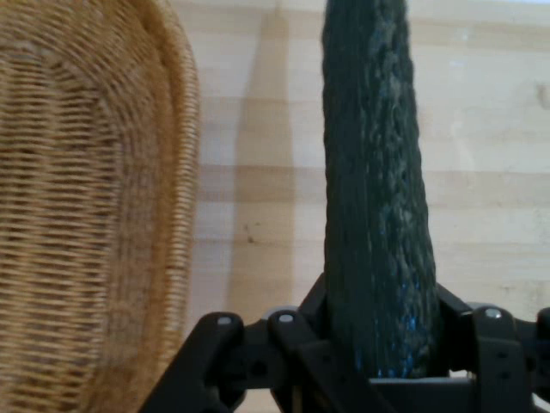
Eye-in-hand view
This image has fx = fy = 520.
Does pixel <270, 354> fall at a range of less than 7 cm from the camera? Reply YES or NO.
NO
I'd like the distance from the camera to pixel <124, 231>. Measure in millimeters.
291 mm
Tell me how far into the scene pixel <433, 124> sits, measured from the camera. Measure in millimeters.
353 mm
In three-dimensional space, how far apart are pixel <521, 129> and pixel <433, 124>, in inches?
2.4 in
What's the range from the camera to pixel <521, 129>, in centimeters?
35.9 cm
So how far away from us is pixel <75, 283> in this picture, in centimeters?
28.0 cm
